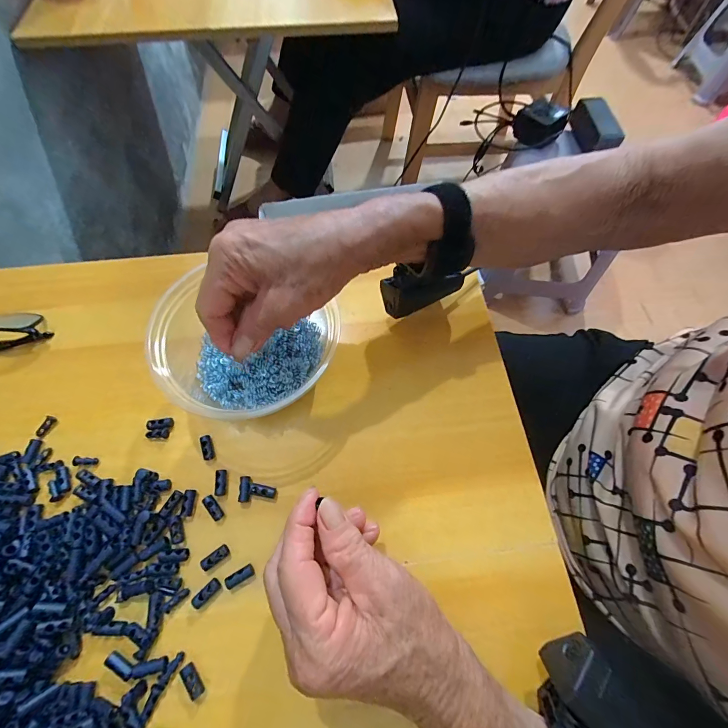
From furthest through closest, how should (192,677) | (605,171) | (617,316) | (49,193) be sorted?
(617,316) > (49,193) > (605,171) > (192,677)

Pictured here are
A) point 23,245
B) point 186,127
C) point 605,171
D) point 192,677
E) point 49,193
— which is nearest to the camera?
point 192,677

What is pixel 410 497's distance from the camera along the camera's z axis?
0.849 ft

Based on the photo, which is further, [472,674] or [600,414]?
[600,414]

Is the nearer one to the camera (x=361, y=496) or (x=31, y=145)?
(x=361, y=496)

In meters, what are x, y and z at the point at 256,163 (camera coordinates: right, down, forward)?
(-0.367, -0.687, 1.182)

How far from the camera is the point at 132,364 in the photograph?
0.305 metres

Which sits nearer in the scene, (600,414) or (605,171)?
(605,171)

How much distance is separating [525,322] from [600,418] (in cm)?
64.9

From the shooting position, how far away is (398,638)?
0.547 ft

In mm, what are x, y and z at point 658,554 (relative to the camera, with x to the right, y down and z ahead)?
(192, 124, 224)

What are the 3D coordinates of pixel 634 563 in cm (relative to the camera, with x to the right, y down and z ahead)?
(20.5, 15.1, 26.1)

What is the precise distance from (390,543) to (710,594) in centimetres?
18.4

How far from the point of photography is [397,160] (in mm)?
1204

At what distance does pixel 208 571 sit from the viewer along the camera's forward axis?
0.237 meters

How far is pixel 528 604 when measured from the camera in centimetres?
23.1

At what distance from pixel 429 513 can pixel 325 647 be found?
117mm

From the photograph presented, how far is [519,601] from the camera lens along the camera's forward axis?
23.2 centimetres

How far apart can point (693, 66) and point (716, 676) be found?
2.014m

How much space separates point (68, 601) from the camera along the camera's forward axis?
221 millimetres

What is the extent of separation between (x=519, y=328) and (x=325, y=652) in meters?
0.900

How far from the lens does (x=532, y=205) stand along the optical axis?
23.3 centimetres

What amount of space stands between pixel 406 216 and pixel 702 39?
76.55 inches
